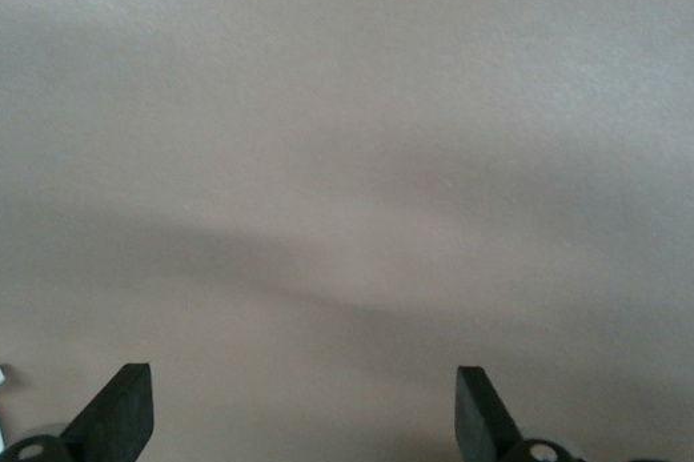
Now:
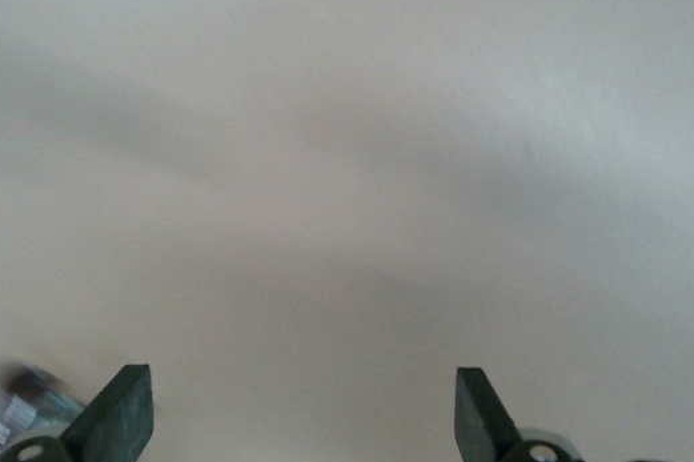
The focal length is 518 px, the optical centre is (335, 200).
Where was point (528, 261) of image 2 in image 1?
[497, 58]
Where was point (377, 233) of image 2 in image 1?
[248, 49]
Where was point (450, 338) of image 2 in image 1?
[405, 208]
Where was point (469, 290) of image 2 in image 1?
[414, 122]
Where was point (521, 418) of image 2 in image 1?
[551, 329]
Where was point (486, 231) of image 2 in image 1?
[417, 16]
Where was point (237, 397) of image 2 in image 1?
[115, 342]
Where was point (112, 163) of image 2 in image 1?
out of view
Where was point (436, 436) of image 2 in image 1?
[422, 372]
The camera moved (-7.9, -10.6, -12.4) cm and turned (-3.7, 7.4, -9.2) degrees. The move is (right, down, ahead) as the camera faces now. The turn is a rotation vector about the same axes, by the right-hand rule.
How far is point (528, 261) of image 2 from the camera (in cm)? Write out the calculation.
Same point in image 1: (497, 58)
Lens distortion: small
Without the rotation = (497, 58) rotated by (3.7, -7.4, 9.2) degrees = (451, 49)
Shift in y = 49 - 261 = -212 px
Pixels from centre = 49 - 200 = -151 px
Depth = (focal length * move down - pixels from centre * move ahead) / shift = (518 * (-10.6) - (-151) * (-12.4)) / (-212) = (-5490.8 - 1872.4) / (-212) = -7363.2 / (-212) = 34.7 cm
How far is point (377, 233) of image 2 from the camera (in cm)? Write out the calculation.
Same point in image 1: (248, 49)
Lens distortion: small
Without the rotation = (248, 49) rotated by (3.7, -7.4, 9.2) degrees = (204, -11)
Shift in y = -11 - 233 = -244 px
Pixels from centre = -11 - 200 = -211 px
Depth = (focal length * move down - pixels from centre * move ahead) / shift = (518 * (-10.6) - (-211) * (-12.4)) / (-244) = (-5490.8 - 2616.4) / (-244) = -8107.2 / (-244) = 33.2 cm
